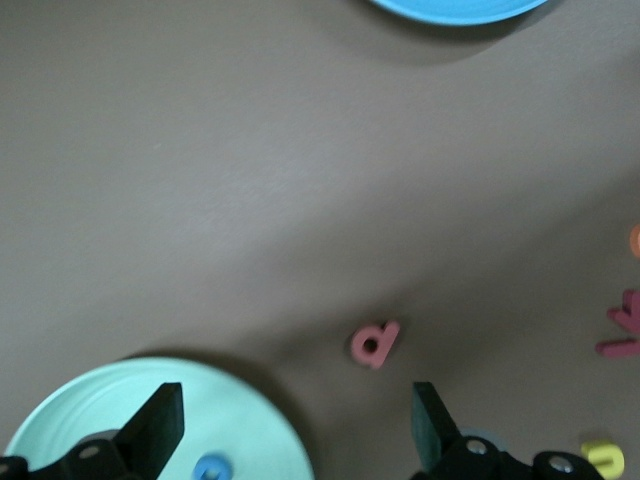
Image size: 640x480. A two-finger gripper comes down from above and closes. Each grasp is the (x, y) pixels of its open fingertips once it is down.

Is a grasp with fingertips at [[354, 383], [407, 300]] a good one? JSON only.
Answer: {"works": true}

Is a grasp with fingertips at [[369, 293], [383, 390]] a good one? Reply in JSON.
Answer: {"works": true}

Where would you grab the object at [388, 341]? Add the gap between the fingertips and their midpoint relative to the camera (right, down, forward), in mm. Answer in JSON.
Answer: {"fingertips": [[341, 322], [403, 351]], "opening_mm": 47, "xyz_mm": [33, 62, 260]}

